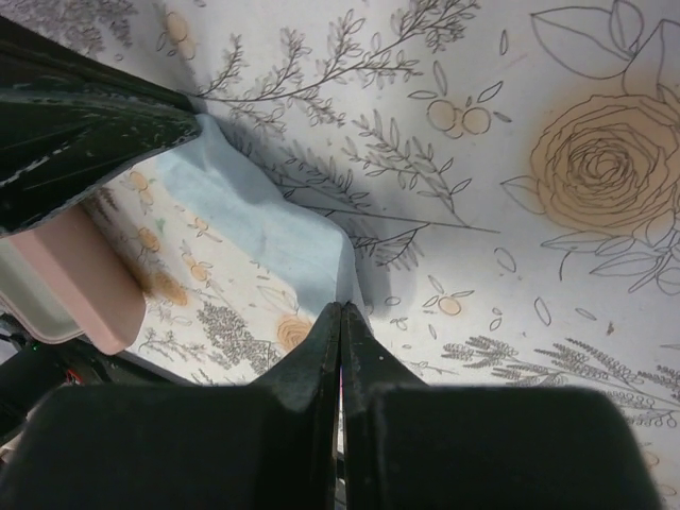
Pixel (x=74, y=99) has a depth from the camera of 12.8 cm.
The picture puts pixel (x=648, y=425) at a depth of 15.7 cm.
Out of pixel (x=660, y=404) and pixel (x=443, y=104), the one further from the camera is pixel (x=660, y=404).
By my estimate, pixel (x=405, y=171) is 14.4 cm from the camera.
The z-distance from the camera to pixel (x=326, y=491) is 6.9 cm.
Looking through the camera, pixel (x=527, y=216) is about 13.2 cm away.
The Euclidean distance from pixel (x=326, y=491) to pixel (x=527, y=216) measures 10.3 cm.
